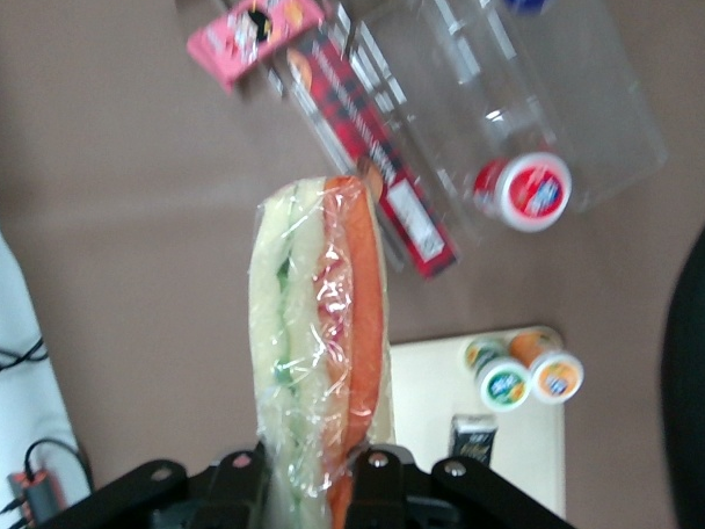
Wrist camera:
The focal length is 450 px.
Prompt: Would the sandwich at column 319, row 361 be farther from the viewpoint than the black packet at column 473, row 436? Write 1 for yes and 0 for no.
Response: 0

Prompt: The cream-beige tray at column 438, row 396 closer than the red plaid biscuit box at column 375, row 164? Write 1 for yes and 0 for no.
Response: 0

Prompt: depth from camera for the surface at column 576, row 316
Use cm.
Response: 55.6 centimeters from the camera.

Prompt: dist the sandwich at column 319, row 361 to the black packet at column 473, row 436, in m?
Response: Around 0.479 meters.

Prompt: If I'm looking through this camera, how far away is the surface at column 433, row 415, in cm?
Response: 58.4 centimeters.

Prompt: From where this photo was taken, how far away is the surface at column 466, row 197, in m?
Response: The camera is 0.512 meters from the surface at column 466, row 197.

